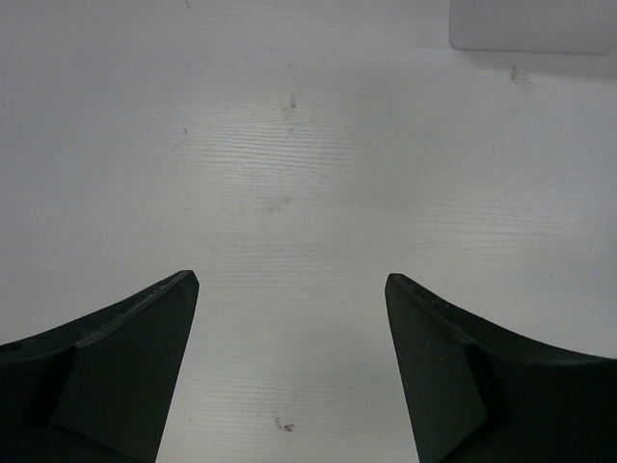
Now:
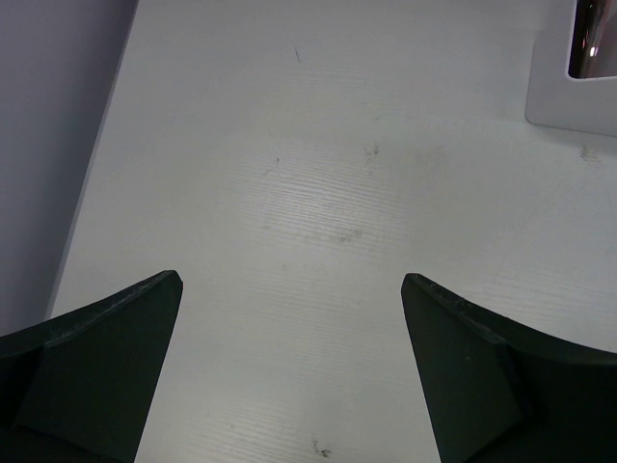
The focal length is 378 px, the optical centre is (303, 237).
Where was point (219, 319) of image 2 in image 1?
hidden
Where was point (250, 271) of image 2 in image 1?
[178, 260]
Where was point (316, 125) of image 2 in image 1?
[222, 84]
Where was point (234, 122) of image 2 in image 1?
[127, 92]
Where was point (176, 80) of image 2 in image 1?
[47, 49]
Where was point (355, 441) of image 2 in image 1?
[316, 411]
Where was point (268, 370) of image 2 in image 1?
[217, 359]
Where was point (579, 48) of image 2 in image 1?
out of view
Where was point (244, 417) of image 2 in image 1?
[201, 409]
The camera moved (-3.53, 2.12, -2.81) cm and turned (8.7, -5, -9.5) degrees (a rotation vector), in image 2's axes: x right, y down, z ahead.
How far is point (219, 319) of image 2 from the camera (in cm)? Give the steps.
Match in image 1: hidden, so can't triangulate
Depth by eye ≈ 34.9 cm
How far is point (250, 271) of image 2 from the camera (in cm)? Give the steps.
Match in image 1: (178, 260)
Lens distortion: small
Corrected for the turn = (178, 260) rotated by (-8.7, 5, 9.5) degrees = (205, 299)
Disparity in x = 205 - 250 = -45 px
Pixels from centre = 205 - 303 = -98 px
Depth = (focal length * move right - pixels from centre * move ahead) / disparity = (378 * (-3.53) - (-98) * (-2.81)) / (-45) = (-1334.34 - 275.38) / (-45) = -1609.72 / (-45) = 35.8 cm
